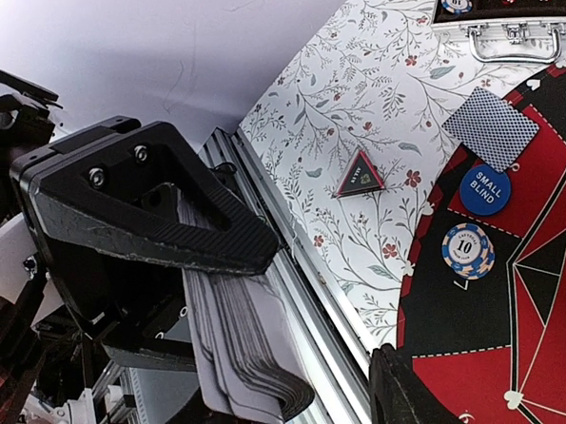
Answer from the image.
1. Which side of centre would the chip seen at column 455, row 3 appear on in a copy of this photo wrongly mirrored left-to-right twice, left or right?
Right.
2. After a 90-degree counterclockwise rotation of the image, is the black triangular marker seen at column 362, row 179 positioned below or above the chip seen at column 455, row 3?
Below.
